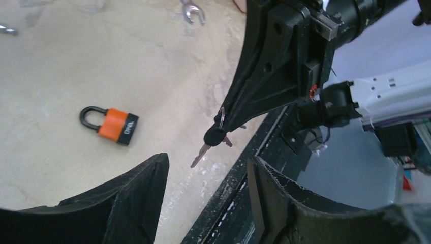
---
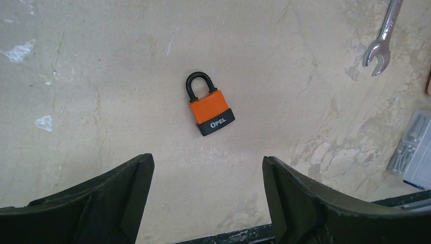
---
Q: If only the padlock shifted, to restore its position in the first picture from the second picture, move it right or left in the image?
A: left
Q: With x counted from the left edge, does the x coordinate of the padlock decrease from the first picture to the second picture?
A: no
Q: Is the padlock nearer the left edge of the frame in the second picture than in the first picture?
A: no
